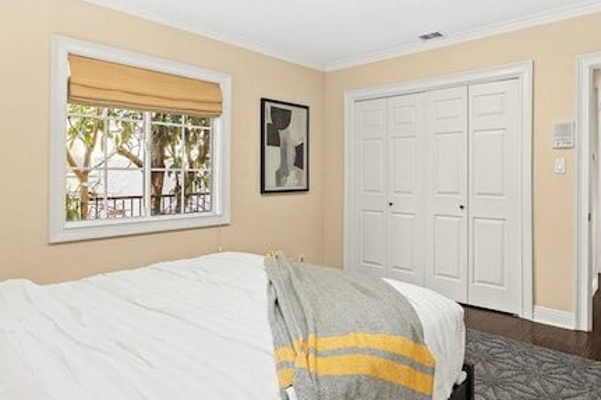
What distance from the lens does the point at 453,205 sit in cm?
379

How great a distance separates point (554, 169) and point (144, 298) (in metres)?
2.99

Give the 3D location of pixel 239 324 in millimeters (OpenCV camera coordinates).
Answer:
(-211, 442, 1571)

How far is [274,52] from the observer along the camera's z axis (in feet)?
13.9

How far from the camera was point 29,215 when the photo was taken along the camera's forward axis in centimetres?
292

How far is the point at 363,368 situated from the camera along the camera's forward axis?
1307 millimetres

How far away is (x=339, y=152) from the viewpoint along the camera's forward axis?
15.4 ft

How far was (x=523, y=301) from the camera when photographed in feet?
10.9

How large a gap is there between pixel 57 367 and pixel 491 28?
12.0 ft

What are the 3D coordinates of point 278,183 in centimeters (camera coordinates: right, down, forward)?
(-21, -18, 438)

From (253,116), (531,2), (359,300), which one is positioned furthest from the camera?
(253,116)

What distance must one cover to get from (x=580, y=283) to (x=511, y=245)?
58 cm

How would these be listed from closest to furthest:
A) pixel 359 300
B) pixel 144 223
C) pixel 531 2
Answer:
1. pixel 359 300
2. pixel 531 2
3. pixel 144 223

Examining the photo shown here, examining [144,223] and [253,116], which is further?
[253,116]

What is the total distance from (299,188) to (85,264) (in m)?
2.13

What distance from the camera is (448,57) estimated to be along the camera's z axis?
3.69 metres

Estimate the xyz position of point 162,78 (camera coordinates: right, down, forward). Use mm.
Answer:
(-1092, -983, 3452)

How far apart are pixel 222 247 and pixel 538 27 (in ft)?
10.8

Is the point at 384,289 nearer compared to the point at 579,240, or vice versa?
the point at 384,289

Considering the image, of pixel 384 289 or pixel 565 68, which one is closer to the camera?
pixel 384 289

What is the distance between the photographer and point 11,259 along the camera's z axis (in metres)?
2.87

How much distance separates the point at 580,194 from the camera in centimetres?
296

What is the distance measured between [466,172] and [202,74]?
2.52 m
